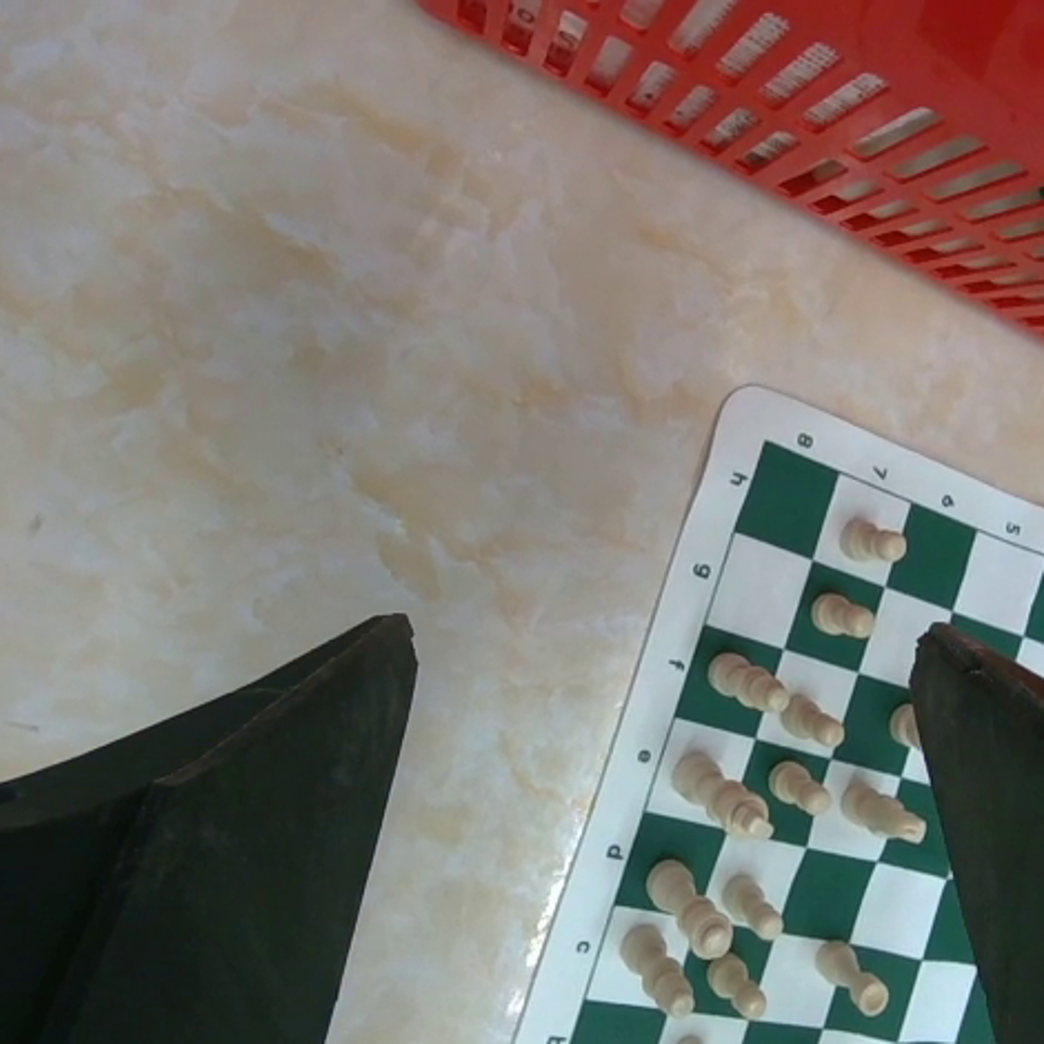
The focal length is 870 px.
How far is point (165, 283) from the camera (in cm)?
26.1
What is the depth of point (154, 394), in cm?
26.2
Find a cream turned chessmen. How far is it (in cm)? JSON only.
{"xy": [667, 987], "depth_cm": 30.5}
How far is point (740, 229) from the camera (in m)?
0.33
